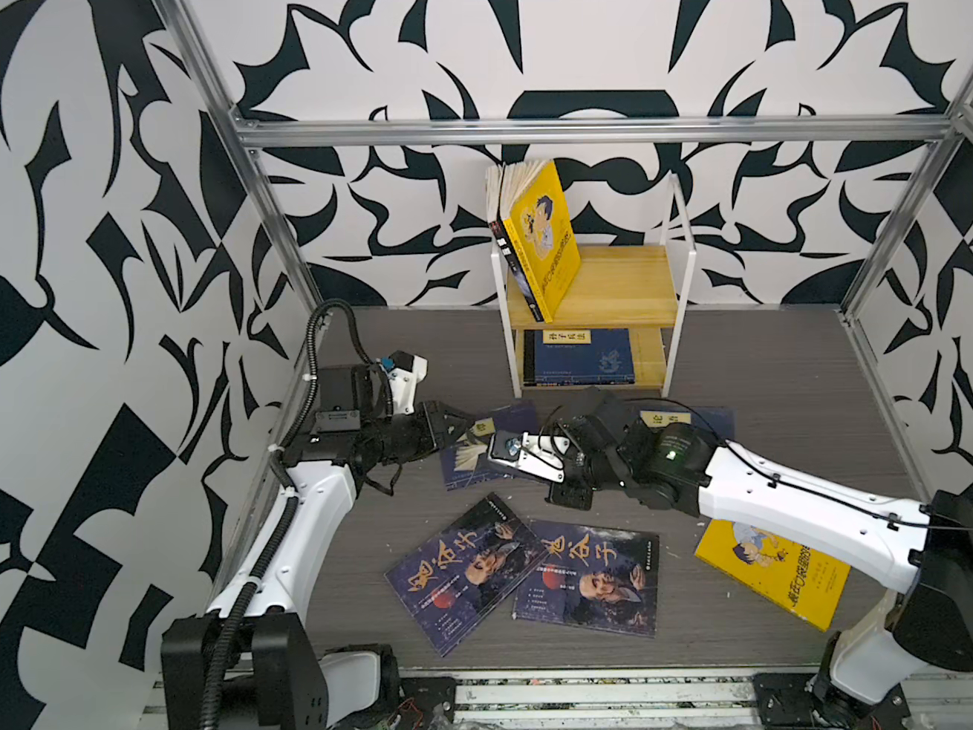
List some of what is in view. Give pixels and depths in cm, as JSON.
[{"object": "black book leaning on shelf", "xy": [499, 227], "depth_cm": 78.5}, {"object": "wooden white frame bookshelf", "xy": [619, 321], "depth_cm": 94.2}]
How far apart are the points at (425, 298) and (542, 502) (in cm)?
57.0
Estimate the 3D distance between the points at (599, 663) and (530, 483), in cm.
30.2
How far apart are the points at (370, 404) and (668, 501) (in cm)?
37.9
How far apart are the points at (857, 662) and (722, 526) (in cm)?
32.3
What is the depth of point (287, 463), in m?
0.576
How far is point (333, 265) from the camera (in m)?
1.195
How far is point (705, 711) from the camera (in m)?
0.757
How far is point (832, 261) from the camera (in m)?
1.209
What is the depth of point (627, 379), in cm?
104.7
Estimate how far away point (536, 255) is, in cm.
87.2
